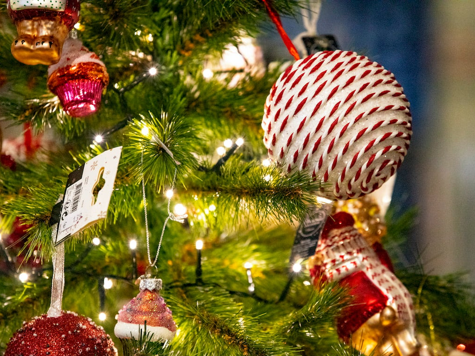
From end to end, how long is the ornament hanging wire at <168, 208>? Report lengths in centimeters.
7.4 cm

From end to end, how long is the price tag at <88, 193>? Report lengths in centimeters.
6.3 cm

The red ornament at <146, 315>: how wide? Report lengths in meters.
0.035 m

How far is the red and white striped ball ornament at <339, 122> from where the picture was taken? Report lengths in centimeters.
43.1 cm

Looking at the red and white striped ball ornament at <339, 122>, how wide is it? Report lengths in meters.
0.087 m

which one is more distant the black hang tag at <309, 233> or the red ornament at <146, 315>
The black hang tag

